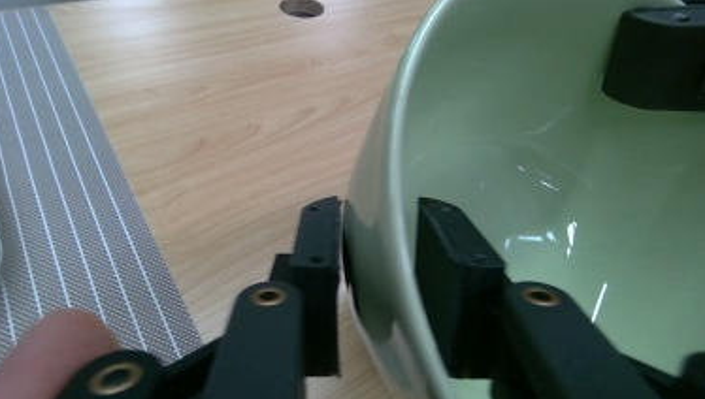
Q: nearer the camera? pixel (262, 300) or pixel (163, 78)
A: Closer: pixel (262, 300)
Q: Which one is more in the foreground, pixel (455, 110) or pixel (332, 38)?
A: Pixel (455, 110).
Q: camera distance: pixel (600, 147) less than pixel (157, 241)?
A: yes
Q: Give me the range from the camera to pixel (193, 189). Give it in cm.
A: It's 26.9 cm away.
